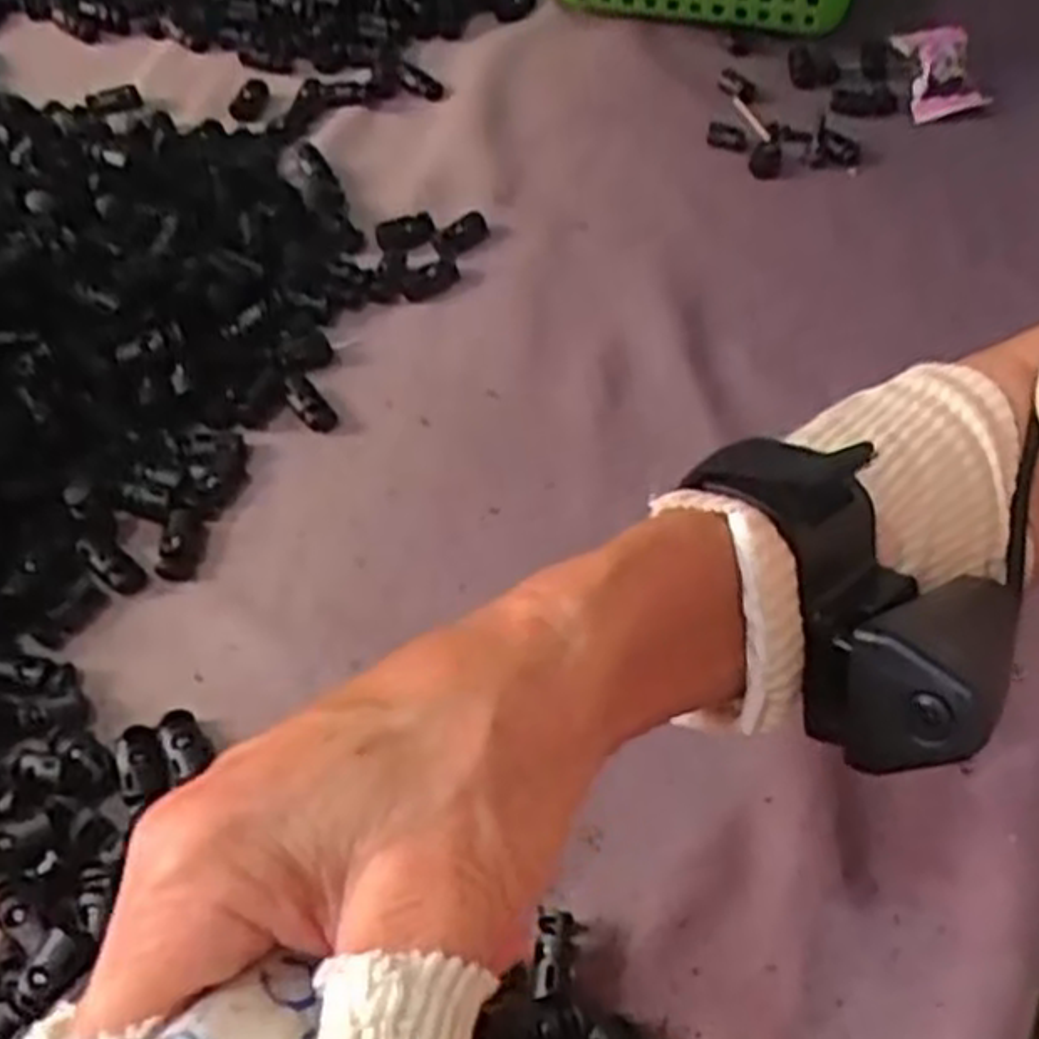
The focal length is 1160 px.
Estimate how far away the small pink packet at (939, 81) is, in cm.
64.3
